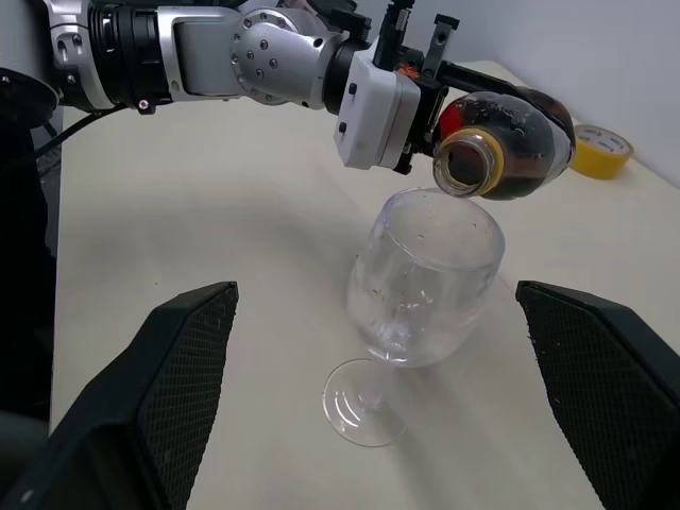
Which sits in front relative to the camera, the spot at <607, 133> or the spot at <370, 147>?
the spot at <370, 147>
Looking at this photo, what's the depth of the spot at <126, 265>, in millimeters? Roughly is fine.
approximately 370 millimeters
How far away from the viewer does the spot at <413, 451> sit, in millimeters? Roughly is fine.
approximately 291 millimeters
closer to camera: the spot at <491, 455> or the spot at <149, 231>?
the spot at <491, 455>
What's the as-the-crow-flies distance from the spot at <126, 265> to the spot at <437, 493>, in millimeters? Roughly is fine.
approximately 308 millimeters
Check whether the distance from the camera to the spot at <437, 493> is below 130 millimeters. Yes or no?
no
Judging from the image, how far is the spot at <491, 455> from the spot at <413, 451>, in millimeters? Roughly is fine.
approximately 57 millimeters
